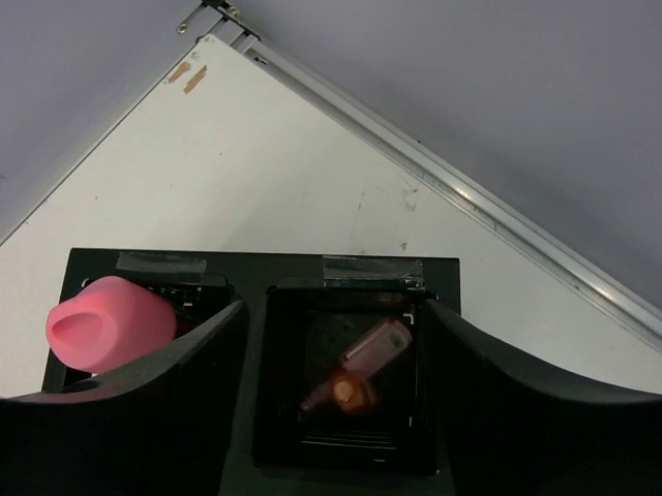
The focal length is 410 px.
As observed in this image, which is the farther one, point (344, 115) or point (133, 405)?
point (344, 115)

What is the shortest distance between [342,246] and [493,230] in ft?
0.395

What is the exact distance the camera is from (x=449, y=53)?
263mm

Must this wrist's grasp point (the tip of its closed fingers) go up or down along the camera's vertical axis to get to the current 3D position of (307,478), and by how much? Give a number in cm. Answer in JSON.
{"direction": "down", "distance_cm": 7.4}

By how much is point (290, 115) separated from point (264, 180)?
6.4cm

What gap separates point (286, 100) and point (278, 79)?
28 millimetres

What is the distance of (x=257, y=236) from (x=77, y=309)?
17.5 centimetres

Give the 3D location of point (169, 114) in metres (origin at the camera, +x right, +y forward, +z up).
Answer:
(-0.153, 0.364, 0.126)

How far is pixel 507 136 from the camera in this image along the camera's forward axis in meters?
0.287

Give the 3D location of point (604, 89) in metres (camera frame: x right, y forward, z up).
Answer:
(0.136, 0.206, 0.084)

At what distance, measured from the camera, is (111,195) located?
13.76 inches

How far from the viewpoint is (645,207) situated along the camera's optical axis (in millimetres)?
248

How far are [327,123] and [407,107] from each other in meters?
0.069

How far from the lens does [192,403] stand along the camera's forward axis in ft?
0.310

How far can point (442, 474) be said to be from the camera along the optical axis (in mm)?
162

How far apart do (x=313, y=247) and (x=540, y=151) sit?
0.580 ft

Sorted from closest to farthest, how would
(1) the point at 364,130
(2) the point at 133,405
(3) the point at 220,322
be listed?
1. (2) the point at 133,405
2. (3) the point at 220,322
3. (1) the point at 364,130

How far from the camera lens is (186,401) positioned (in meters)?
0.091

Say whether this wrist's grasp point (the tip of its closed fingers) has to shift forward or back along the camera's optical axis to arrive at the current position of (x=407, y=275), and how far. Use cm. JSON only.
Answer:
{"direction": "forward", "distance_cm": 3.3}

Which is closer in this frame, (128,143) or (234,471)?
(234,471)

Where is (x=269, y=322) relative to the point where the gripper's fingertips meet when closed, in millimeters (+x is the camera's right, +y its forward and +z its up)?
(-30, 37, -13)

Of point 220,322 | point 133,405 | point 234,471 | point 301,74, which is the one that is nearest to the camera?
point 133,405

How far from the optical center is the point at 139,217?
0.343 meters

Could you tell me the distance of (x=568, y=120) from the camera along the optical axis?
23.8 centimetres

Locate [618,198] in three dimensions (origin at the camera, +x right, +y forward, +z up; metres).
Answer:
(0.179, 0.259, 0.036)

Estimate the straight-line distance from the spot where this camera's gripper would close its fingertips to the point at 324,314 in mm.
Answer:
137

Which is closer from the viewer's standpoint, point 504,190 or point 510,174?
point 510,174
